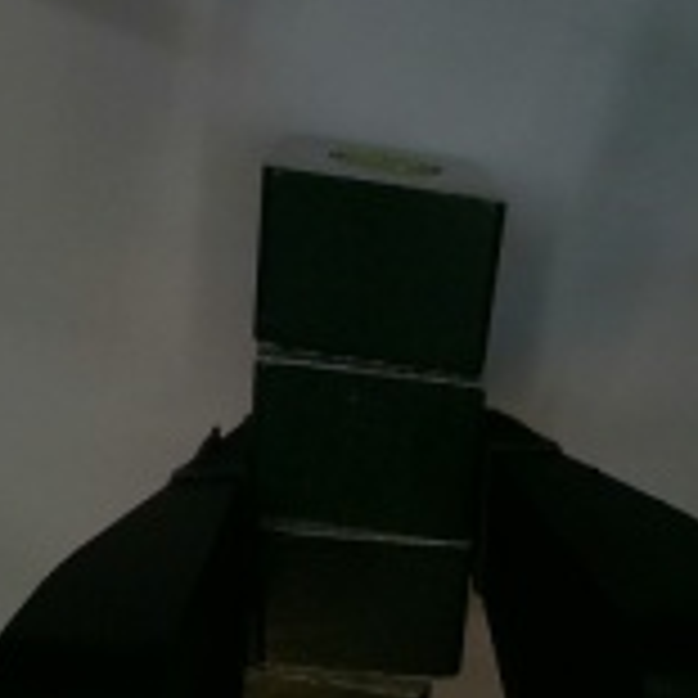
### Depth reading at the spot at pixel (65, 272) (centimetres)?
16.6

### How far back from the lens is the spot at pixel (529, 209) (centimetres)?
15.1

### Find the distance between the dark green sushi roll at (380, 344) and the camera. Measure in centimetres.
11.1

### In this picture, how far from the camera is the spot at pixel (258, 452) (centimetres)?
11.3

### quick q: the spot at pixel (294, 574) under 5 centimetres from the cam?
No.

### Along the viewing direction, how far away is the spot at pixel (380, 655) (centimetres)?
11.9

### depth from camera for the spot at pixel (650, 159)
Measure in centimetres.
14.6

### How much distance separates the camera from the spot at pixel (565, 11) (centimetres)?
13.9

